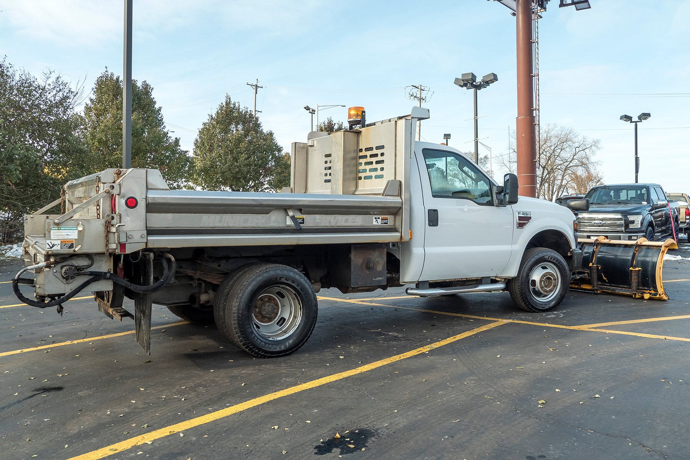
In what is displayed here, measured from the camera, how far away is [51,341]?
607cm

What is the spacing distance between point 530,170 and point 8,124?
18714 mm

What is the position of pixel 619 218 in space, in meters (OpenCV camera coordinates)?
(7.26, -0.30, 13.71)

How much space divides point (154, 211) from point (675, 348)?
5.58m

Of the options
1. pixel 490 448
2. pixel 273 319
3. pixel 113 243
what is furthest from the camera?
pixel 273 319

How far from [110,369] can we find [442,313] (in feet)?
15.3

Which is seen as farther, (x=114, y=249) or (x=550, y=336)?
(x=550, y=336)

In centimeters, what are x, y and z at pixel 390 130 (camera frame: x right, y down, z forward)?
(54, -119, 620)

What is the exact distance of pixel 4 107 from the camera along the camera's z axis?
628 inches

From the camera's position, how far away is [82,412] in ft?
12.9

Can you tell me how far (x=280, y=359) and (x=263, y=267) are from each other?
3.14 ft

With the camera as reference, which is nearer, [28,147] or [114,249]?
[114,249]

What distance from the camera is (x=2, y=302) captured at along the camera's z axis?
846 centimetres

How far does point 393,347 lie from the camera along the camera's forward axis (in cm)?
581

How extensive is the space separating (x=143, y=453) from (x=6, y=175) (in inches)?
611

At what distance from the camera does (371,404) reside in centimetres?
407

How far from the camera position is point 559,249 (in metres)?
8.27

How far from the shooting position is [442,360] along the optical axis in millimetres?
5266

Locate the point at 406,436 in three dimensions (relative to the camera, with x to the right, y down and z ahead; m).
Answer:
(0.42, 1.39, 3.50)

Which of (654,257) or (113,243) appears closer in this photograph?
(113,243)

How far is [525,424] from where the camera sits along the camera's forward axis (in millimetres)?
3682

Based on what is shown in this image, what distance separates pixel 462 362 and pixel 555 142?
198 feet

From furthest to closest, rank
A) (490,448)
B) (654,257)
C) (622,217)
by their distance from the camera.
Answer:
(622,217) > (654,257) > (490,448)
